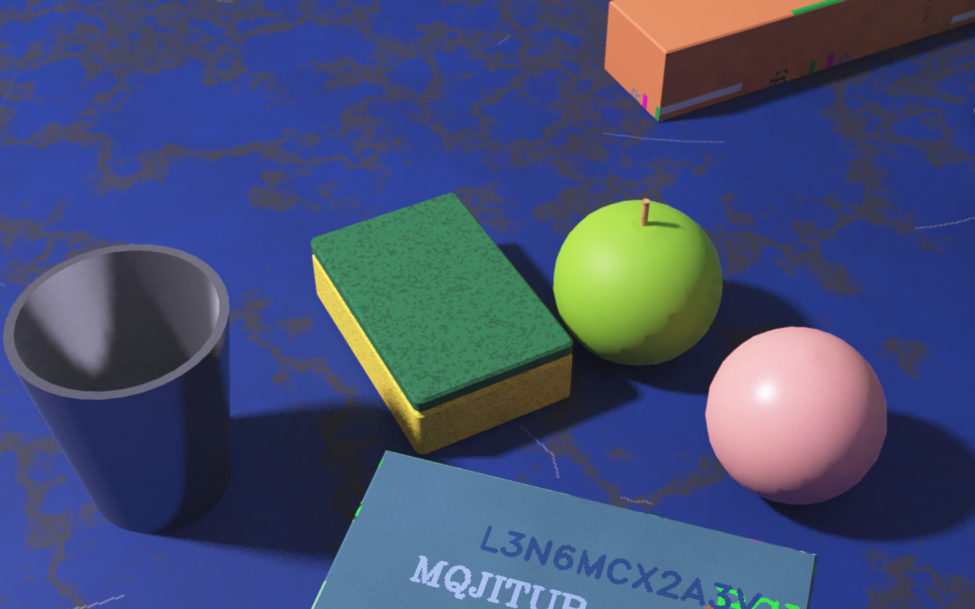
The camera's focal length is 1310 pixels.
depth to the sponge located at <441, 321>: 45.2cm
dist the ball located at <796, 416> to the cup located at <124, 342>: 21.5cm
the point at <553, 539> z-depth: 32.4cm
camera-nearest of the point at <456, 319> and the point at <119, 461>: The point at <119, 461>
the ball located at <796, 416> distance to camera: 39.4cm
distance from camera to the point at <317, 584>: 40.9cm
